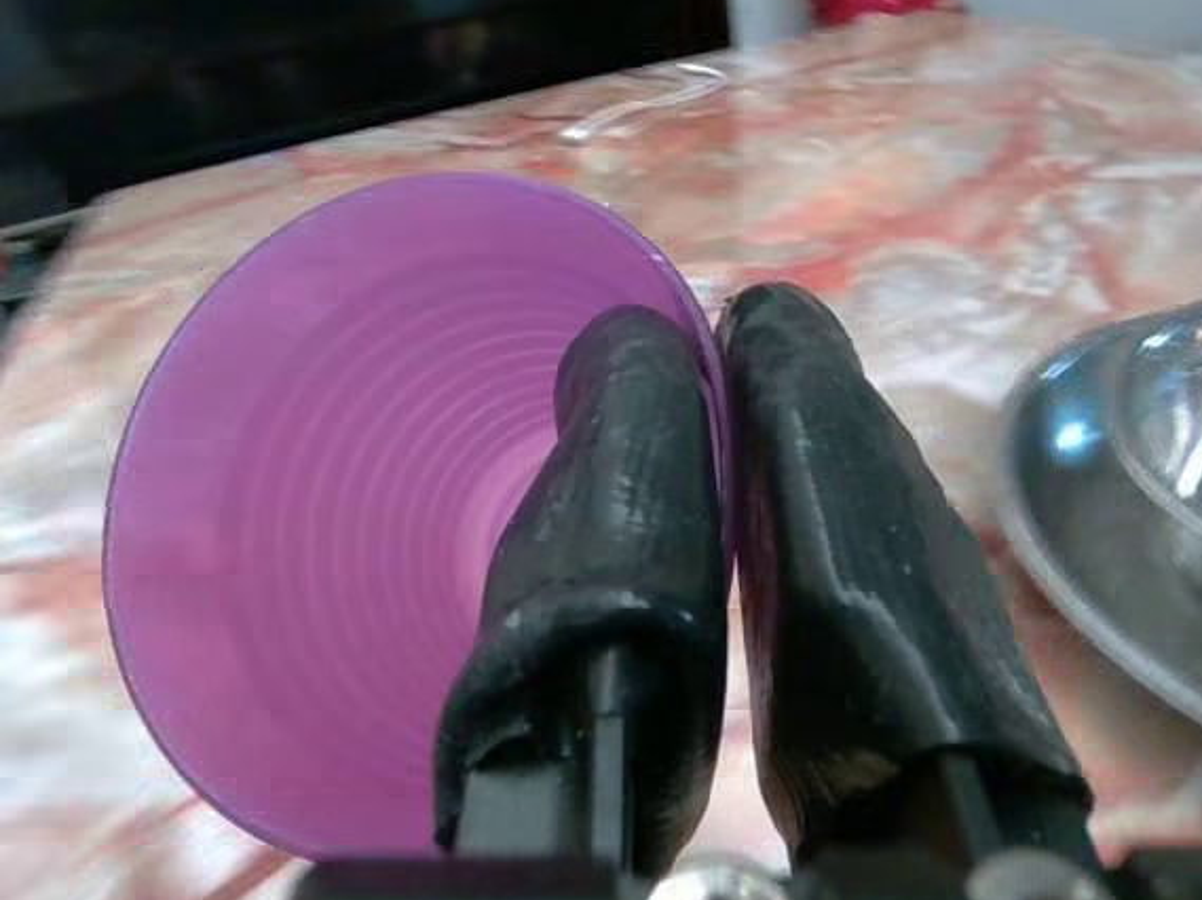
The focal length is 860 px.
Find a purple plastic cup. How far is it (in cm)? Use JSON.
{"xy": [341, 432], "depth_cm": 13.0}
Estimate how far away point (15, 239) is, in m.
0.978
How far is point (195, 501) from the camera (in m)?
0.113
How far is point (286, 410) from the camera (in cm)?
12.4
